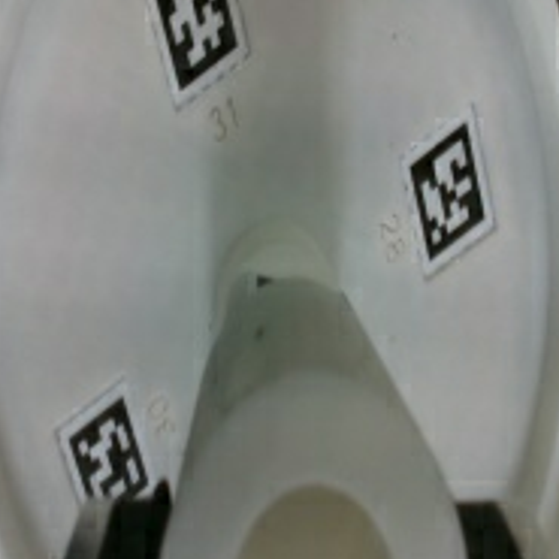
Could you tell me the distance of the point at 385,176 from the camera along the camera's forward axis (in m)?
0.160

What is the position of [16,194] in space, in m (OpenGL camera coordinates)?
(-0.083, 0.015, -0.150)

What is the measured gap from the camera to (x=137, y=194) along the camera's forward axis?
0.505ft

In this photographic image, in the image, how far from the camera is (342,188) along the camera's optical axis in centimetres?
15.9

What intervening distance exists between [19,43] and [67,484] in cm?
8.2

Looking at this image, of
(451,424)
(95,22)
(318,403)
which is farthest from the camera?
(451,424)

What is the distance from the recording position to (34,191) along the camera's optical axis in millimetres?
151

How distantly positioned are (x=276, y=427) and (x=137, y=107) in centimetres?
10.3

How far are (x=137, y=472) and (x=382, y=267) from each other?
0.306ft

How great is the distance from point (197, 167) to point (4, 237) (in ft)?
0.205

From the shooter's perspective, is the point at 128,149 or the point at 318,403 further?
the point at 128,149

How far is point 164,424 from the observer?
16.4cm

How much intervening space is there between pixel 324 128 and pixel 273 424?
0.097 metres

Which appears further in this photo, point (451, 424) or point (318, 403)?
point (451, 424)

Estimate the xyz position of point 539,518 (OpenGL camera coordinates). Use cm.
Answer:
(8.9, -4.6, -16.6)

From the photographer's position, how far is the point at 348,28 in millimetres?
153

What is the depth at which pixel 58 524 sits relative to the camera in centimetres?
16.5

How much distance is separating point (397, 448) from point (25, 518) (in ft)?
0.467

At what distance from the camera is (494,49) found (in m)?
0.156

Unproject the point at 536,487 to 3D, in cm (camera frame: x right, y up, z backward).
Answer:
(8.9, -4.1, -16.8)

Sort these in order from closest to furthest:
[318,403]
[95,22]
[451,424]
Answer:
[318,403], [95,22], [451,424]

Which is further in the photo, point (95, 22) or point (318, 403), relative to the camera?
point (95, 22)

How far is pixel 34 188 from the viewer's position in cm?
15.1
